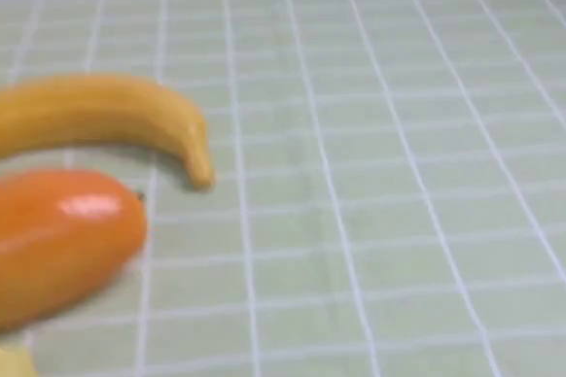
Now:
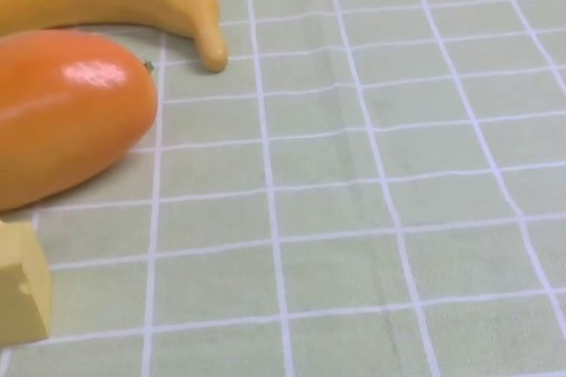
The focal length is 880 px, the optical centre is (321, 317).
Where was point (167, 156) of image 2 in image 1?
[156, 273]
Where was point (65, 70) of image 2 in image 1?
[62, 205]
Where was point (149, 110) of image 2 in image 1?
[138, 236]
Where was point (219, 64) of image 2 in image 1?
[206, 184]
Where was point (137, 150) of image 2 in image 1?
[127, 268]
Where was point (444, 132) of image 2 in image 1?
[414, 250]
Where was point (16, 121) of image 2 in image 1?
[13, 246]
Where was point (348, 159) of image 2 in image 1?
[324, 276]
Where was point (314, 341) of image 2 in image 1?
out of view
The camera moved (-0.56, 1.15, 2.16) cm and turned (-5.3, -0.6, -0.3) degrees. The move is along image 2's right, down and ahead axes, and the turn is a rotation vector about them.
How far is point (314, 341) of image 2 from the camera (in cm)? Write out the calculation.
In image 1: out of view, so can't triangulate
Estimated depth ~ 30.1 cm
